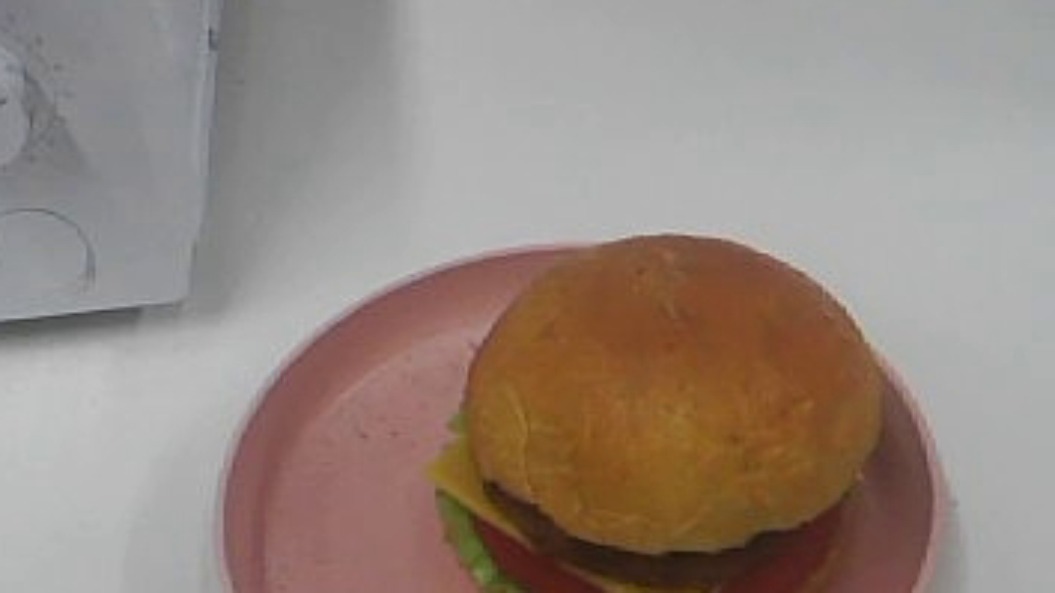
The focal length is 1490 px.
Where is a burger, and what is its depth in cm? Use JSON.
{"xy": [666, 430], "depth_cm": 35.8}
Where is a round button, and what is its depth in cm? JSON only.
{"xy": [37, 251], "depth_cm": 49.5}
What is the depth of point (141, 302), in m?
0.516
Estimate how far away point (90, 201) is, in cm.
48.2
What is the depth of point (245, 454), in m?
0.457
